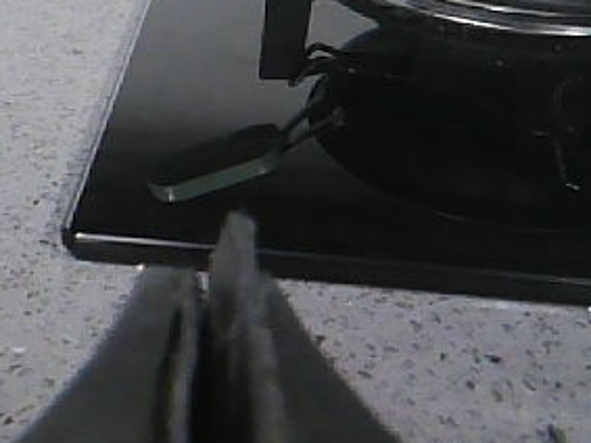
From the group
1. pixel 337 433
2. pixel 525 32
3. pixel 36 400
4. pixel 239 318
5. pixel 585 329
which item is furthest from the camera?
pixel 525 32

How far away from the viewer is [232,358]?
0.104 meters

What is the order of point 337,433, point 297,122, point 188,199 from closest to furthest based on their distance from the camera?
point 337,433
point 188,199
point 297,122

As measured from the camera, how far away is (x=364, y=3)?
15.46 inches

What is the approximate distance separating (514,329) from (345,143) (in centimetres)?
8.5

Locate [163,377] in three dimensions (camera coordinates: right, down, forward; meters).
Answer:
(-0.012, 0.014, 0.095)

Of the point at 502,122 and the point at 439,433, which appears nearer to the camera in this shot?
the point at 439,433

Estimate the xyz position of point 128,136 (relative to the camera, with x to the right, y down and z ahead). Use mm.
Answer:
(-49, -25, 297)

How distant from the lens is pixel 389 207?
0.907 ft

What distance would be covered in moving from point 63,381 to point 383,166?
0.120 meters

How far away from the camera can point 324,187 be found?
0.282m

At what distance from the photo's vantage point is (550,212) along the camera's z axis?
28.3 centimetres

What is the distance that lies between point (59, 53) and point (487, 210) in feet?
0.520

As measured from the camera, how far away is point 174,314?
0.358ft

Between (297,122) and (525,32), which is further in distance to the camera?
(525,32)

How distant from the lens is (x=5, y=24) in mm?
364

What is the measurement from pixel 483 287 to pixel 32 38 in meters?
0.188

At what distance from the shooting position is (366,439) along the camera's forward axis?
0.280ft

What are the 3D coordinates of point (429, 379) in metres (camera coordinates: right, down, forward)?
(0.028, 0.033, 0.225)

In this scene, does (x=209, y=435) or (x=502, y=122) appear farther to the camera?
(x=502, y=122)

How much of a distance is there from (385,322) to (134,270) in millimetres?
61

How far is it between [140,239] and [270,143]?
0.063 meters

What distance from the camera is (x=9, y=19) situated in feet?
1.208
